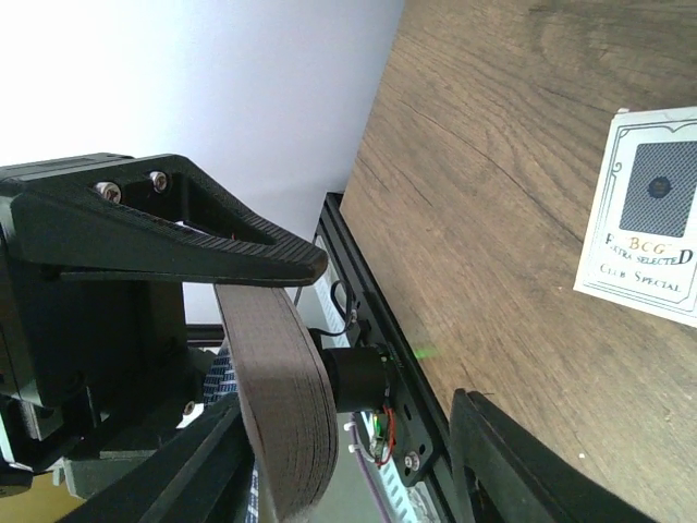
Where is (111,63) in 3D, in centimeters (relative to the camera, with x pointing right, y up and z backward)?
(-25.7, 21.6, -46.0)

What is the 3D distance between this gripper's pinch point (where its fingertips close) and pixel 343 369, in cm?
30.6

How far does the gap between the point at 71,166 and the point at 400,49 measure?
1.339 feet

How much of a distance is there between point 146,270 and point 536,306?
0.778 feet

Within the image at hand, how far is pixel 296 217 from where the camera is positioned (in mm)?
658

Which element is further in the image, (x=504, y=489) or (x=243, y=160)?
(x=243, y=160)

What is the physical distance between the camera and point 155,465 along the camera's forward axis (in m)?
0.060

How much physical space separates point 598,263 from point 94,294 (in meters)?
0.221

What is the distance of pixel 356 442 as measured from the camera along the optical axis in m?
0.476

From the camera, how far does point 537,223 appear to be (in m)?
0.273

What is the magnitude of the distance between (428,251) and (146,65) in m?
0.373

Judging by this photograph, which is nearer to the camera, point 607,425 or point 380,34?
point 607,425

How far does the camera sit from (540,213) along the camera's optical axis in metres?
0.271

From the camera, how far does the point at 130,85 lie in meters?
0.478

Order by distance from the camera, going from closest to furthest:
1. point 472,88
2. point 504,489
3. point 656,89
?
point 504,489
point 656,89
point 472,88

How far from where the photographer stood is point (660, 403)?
0.198 meters

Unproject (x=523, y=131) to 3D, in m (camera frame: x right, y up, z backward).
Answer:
(0.121, 0.089, -0.288)

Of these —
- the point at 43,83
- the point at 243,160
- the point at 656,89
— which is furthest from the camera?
the point at 243,160

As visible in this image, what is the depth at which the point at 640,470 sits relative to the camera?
205 mm

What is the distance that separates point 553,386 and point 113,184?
252 mm

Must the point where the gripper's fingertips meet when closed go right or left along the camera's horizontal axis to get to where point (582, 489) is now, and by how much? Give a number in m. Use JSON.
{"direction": "right", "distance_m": 0.029}

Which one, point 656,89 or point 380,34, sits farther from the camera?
point 380,34

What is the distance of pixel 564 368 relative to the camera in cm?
24.8

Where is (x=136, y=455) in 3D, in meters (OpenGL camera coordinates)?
(-0.067, -0.062, -0.135)

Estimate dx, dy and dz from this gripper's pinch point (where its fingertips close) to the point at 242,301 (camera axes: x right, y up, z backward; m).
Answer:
(-0.027, 0.025, -0.010)

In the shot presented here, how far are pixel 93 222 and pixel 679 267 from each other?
0.710 feet

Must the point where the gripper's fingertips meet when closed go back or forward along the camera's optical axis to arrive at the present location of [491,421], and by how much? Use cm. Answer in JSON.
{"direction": "back", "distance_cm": 2.1}
